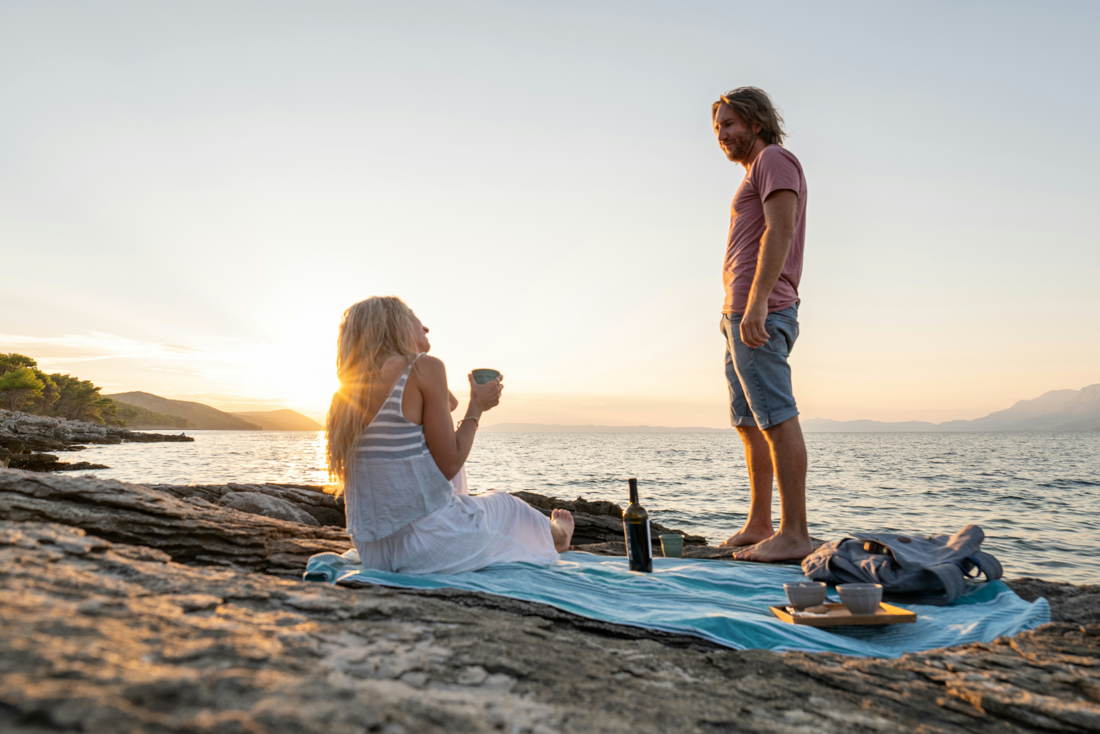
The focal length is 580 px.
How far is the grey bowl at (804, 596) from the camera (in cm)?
271.5
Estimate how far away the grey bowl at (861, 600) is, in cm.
262.3
